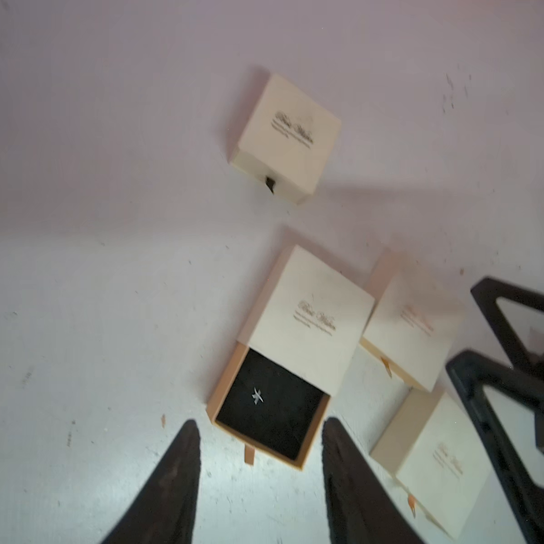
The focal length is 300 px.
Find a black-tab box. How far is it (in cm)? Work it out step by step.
Location: (289, 137)
Edges: (266, 185), (310, 98)
Apparent size = √((310 − 266)² + (185 − 98)²) = 97 px
Actual size ≈ 8.5 cm
Depth = focal length × actual size ÷ apparent size = 300 × 8.5 ÷ 97 = 26.3 cm
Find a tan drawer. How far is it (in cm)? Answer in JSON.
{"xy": [228, 377], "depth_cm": 25.0}
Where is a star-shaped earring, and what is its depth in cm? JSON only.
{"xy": [257, 395], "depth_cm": 25.5}
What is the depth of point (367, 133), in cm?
33.9
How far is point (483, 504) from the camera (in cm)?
33.5
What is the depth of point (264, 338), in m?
0.248
